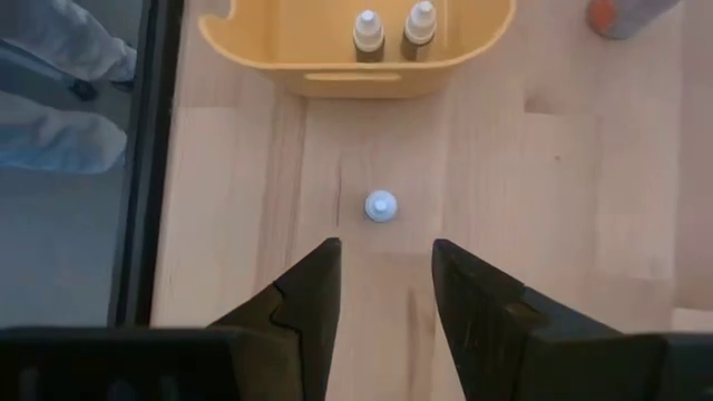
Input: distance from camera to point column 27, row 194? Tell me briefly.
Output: It's about 1034 millimeters away.
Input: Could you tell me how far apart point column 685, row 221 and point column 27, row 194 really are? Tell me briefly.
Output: That's roughly 1408 millimeters.
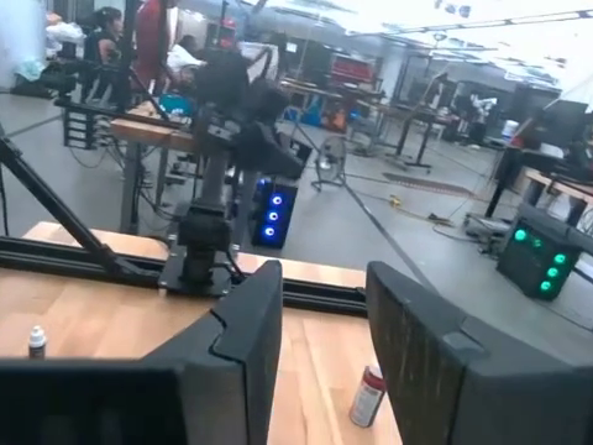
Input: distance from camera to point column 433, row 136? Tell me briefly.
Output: It's about 5551 millimeters away.
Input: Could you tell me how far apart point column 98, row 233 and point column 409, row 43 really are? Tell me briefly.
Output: That's roughly 4984 millimeters.
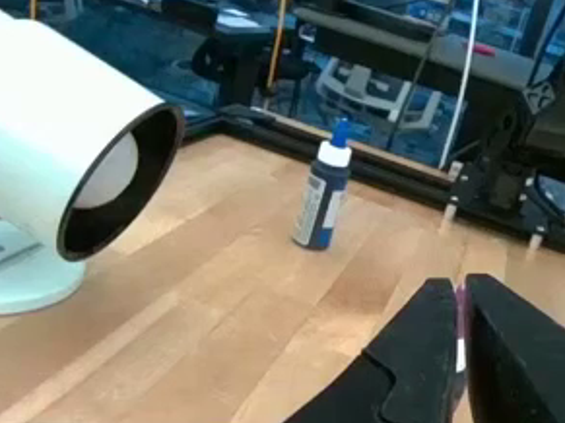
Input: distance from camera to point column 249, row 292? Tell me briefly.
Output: It's about 481 millimeters away.
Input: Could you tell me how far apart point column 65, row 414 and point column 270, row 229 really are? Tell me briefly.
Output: That's roughly 286 millimeters.
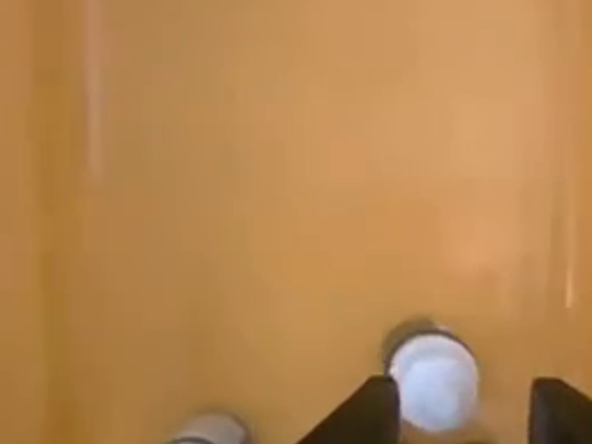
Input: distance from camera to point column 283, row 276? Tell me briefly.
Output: It's about 173 millimeters away.
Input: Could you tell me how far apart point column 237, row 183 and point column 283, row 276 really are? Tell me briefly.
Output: That's roughly 23 millimeters.
